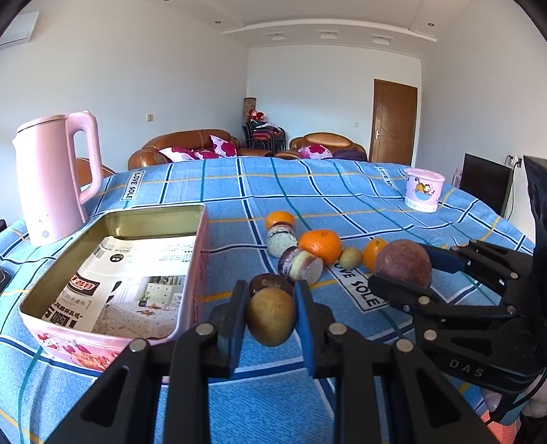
1. Distance from camera: which is greater, pixel (x=111, y=281) or pixel (x=189, y=196)?
a: pixel (x=111, y=281) b: pixel (x=189, y=196)
b
2. Please identify which of pixel (x=418, y=162) and pixel (x=442, y=129) is nearest the camera.
a: pixel (x=442, y=129) b: pixel (x=418, y=162)
a
3. From where this photo was taken, how far away is pixel (x=190, y=216)?
a: 68.3 cm b: 42.7 cm c: 26.6 cm
c
4. What is the true 3D distance from pixel (x=189, y=196) to pixel (x=336, y=195)?
a: 29.1 cm b: 62.6 cm c: 288.5 cm d: 134.4 cm
a
5. Is pixel (x=336, y=195) at less than 100 cm from the camera?
a: No b: Yes
b
6. What distance separates pixel (x=231, y=136) from the camera?
a: 225.9 cm b: 372.2 cm
b
